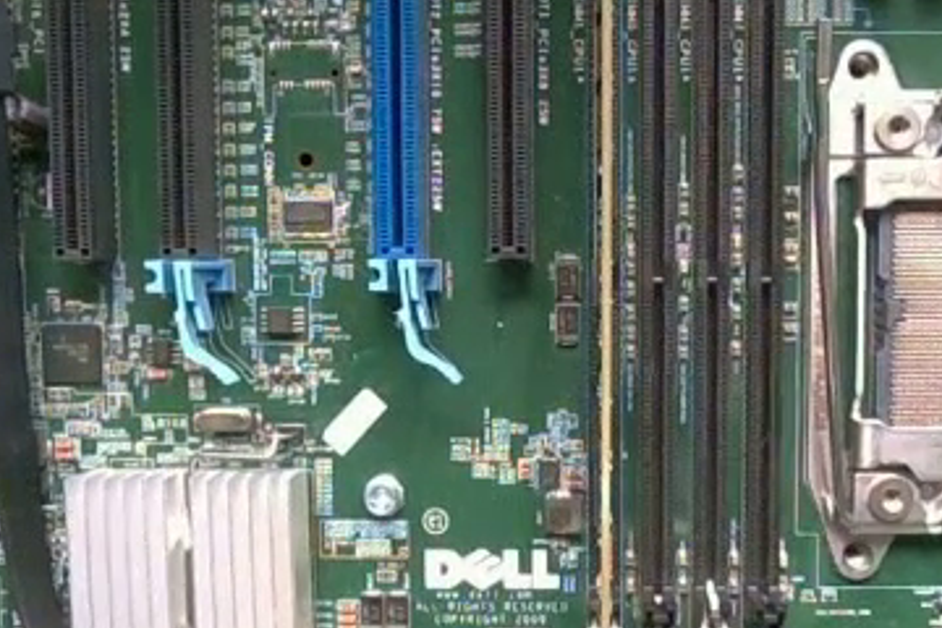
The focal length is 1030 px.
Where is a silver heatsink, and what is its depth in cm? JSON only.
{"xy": [187, 561], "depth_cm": 19.6}
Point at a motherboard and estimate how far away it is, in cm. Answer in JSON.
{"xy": [658, 234], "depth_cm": 19.7}
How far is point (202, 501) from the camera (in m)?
0.192
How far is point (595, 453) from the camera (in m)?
0.199
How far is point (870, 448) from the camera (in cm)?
19.5
